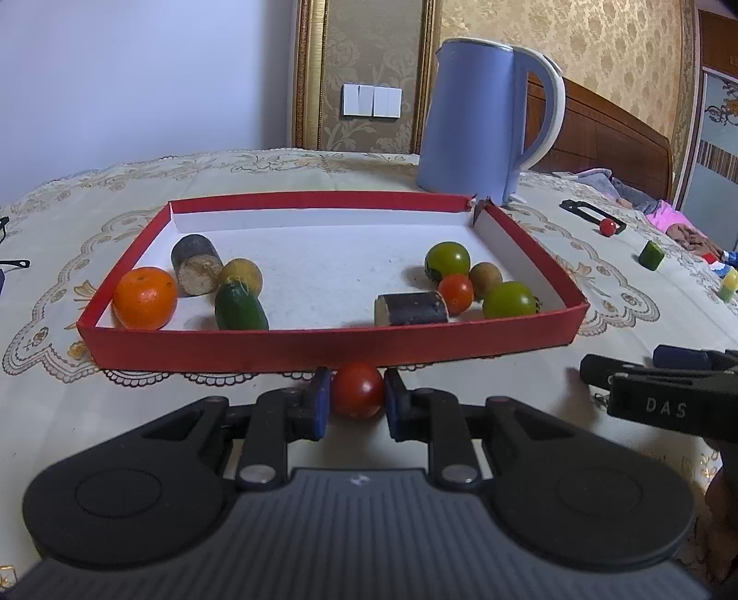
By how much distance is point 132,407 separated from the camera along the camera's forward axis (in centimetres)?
14.1

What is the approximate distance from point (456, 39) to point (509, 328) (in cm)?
38.8

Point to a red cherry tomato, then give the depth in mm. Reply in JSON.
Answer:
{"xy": [358, 390], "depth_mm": 136}

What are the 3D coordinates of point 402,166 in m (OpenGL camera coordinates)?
(0.074, 0.220, -0.571)

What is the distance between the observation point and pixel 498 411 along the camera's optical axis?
87mm

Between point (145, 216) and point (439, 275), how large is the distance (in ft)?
1.071

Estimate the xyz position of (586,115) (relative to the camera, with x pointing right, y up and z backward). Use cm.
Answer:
(95.2, 74.4, -107.5)

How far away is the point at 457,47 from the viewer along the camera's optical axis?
1.145ft

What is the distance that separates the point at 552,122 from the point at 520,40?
0.965 m

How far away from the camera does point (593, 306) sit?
25.0 centimetres

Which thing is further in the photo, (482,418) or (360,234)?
(360,234)

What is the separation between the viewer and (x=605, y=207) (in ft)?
1.802

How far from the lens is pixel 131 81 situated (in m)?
0.641

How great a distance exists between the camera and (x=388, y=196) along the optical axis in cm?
32.3

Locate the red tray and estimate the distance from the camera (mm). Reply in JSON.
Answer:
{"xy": [323, 349], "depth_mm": 164}

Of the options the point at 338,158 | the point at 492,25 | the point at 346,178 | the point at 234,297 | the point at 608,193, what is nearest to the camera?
the point at 234,297

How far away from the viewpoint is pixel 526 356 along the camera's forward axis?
196 millimetres

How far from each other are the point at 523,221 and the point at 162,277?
0.405 meters

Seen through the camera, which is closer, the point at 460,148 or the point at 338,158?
the point at 460,148
